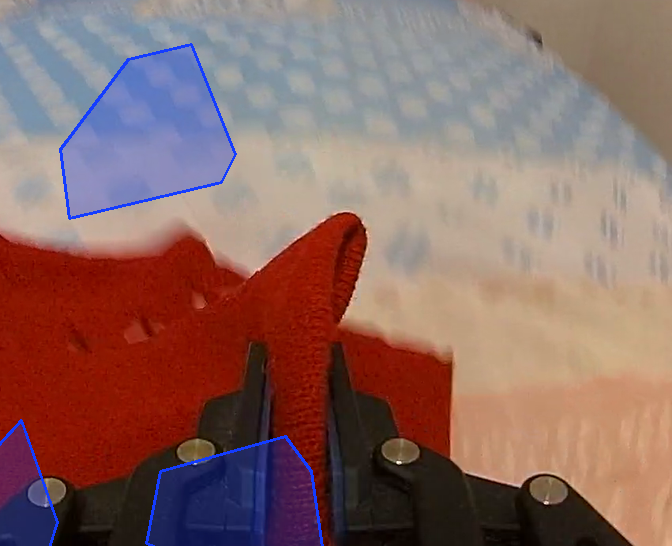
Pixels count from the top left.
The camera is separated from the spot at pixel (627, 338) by 25.7 cm.
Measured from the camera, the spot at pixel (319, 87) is 44.5 cm away.
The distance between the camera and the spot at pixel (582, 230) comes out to 32.7 cm.
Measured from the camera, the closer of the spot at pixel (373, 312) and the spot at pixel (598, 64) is the spot at pixel (373, 312).
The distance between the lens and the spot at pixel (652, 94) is 125.3 cm.
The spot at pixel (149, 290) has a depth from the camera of 23.9 cm.
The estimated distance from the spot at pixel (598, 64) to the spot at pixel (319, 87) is 157.9 cm.
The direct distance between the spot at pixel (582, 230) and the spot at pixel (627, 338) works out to 10.0 cm.
